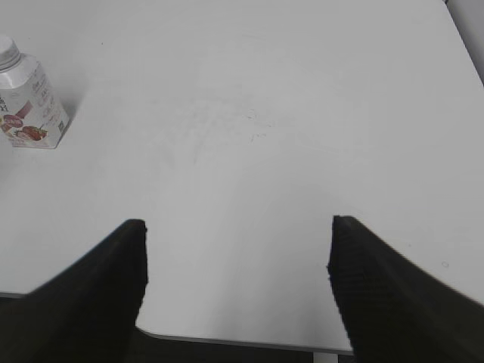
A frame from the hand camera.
[request] For alignment with the bottle @ [34, 119], what lateral step should the arm take?
[reply] Probably 21.9 cm to the left.
[request] What distance is the cap @ [9, 51] from the robot's fingertips?
[reply] About 35.8 cm.
[request] Forward distance along the tool axis, fingertips to the bottle @ [34, 119]?
[reply] Roughly 30.0 cm ahead of the tips.
